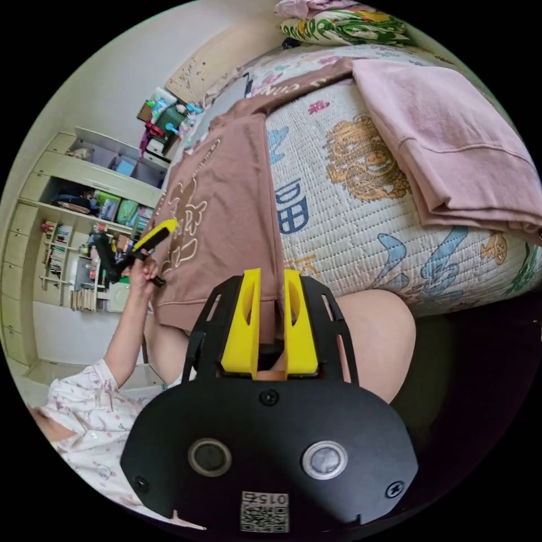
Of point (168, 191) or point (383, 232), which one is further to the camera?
point (168, 191)

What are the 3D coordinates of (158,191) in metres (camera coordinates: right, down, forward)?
(-2.036, -1.504, 2.201)

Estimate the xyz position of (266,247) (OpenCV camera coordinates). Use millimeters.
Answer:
(-7, -39, 222)

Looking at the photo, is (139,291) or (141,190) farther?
(141,190)

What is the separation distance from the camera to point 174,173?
0.617m

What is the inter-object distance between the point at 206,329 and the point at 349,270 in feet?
0.532

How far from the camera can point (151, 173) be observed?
6.994ft

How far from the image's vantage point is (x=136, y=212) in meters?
1.908

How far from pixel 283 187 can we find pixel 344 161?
0.102 metres

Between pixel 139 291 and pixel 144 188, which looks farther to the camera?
pixel 144 188

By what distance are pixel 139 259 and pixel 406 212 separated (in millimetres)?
521

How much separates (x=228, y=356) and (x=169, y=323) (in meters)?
0.433

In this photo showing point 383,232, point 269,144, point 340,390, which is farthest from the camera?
point 269,144

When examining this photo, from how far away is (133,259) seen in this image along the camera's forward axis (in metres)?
0.319

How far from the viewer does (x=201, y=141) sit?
49.7 cm

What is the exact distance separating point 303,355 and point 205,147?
666mm

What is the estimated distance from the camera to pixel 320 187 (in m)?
0.192

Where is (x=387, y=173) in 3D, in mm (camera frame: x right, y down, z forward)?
(141, -124, 139)

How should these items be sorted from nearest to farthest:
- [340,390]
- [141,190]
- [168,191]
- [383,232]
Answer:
[340,390], [383,232], [168,191], [141,190]

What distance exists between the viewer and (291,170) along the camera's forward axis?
0.745 ft

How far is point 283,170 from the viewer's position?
0.236m

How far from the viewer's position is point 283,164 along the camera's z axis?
24.0cm

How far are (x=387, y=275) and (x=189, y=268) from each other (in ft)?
1.170
